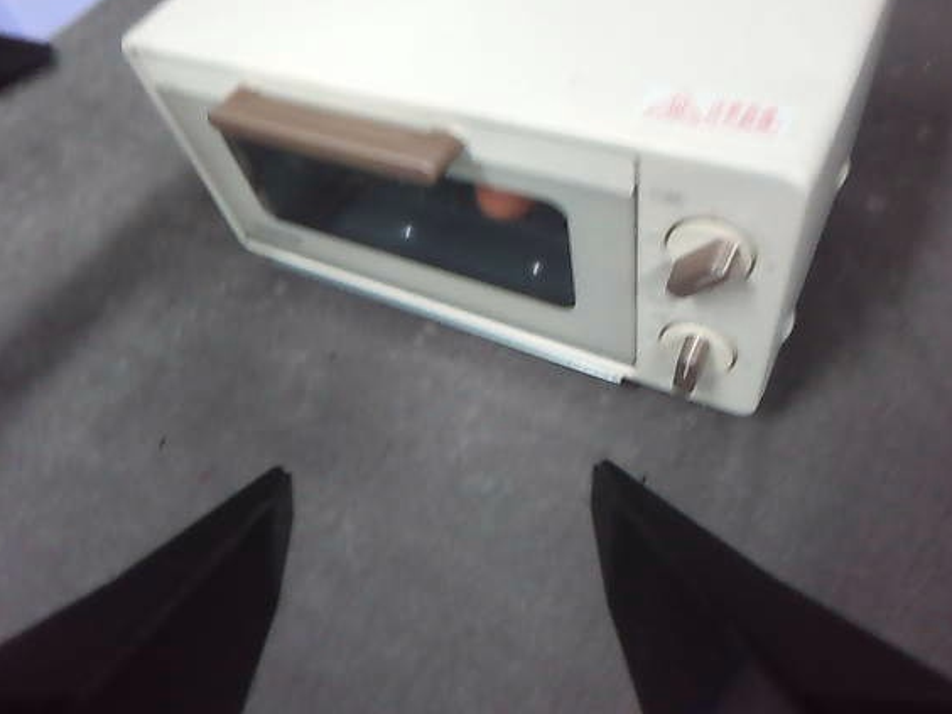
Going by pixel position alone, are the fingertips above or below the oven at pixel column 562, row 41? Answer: below
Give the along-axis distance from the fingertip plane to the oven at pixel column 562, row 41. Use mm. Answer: 255 mm
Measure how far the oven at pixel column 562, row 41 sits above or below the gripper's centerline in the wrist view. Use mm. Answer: up by 59 mm
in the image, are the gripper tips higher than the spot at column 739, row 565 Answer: yes
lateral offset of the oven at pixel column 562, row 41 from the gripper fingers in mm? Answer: right by 54 mm
